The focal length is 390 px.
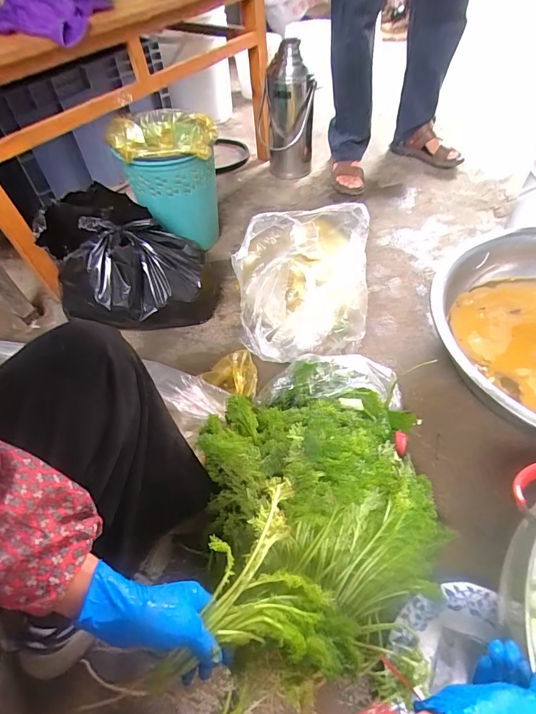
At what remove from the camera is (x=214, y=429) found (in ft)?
2.036

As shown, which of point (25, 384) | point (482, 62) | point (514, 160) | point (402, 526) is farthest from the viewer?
point (514, 160)

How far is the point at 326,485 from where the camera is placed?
518 millimetres

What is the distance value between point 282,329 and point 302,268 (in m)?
0.246

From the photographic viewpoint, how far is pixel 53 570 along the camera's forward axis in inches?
13.54

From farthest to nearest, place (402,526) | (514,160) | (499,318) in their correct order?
(514,160) > (499,318) > (402,526)

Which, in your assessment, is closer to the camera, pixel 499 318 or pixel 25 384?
pixel 25 384

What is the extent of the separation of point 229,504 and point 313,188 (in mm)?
1044

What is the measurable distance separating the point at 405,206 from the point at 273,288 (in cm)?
64.6

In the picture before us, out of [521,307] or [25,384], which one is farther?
[521,307]

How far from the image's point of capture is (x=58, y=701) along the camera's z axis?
0.554 meters

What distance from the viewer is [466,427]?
2.496 ft

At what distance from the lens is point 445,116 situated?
1.236m

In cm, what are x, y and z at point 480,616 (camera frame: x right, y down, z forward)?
(30.8, 37.6, 56.3)

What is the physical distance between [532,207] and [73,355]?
3.596 ft

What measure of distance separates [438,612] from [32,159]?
4.775 ft

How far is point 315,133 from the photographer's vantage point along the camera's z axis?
54.46 inches

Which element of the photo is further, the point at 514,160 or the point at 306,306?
the point at 514,160

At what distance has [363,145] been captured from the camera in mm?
1227

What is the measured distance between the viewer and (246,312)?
0.815 metres

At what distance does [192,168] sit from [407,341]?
0.649m

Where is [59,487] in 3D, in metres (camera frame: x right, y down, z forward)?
(-0.200, 0.125, 0.372)

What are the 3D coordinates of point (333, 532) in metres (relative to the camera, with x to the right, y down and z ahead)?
(0.097, 0.261, 0.577)
